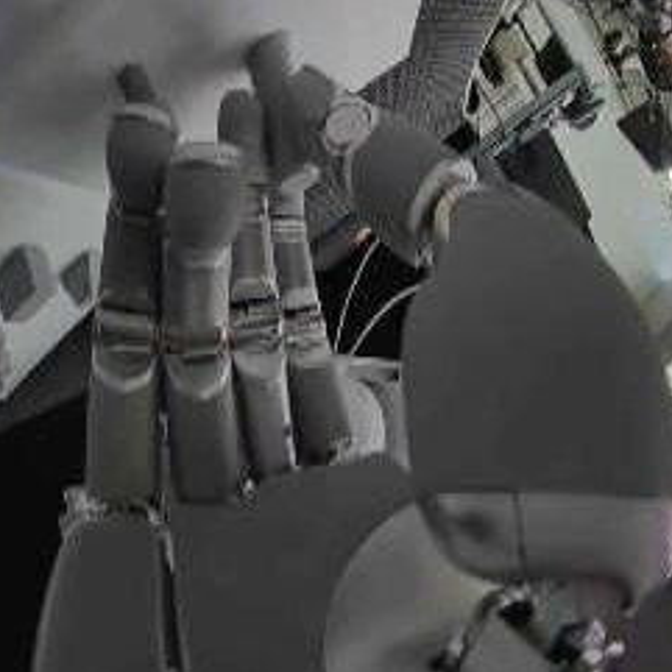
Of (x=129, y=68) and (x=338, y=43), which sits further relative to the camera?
(x=338, y=43)

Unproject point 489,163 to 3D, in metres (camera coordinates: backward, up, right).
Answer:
(-1.063, 0.429, 0.489)

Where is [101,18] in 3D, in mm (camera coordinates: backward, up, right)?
(-67, 59, -60)

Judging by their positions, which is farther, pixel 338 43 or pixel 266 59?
pixel 338 43

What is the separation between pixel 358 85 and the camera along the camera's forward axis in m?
0.205

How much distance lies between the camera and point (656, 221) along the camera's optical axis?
8.225ft

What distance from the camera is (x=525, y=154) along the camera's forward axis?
1110 millimetres

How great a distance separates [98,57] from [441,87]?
33.2 centimetres

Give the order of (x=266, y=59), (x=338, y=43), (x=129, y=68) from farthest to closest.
(x=338, y=43), (x=266, y=59), (x=129, y=68)

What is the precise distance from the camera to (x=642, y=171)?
239.6cm

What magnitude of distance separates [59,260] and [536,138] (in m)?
1.366

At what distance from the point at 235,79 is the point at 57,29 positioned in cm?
7.3

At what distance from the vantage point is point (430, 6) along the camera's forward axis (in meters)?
0.171

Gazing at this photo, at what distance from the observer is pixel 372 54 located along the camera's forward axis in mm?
178

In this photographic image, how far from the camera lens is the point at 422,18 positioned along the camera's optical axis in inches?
7.03

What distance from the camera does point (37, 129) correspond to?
81mm

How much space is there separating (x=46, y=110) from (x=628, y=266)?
3.712m

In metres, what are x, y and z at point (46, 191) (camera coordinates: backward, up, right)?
(-0.107, 0.036, -0.105)

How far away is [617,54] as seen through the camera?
164.4 centimetres

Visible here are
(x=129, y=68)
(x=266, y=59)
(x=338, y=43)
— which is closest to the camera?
(x=129, y=68)

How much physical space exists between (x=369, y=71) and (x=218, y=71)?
0.116 metres
